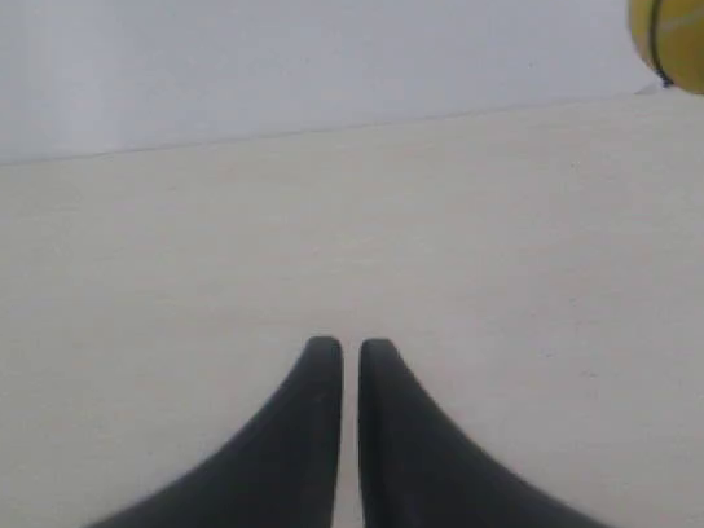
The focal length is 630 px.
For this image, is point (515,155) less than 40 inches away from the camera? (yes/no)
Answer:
yes
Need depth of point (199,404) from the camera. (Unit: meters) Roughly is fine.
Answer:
~0.37 meters
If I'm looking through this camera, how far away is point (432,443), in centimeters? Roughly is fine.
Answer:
~8 centimeters
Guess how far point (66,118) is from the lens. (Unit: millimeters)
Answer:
~601 millimeters
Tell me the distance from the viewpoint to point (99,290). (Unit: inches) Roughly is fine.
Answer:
~18 inches
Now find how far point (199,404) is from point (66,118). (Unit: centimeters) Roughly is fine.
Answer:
~37 centimeters
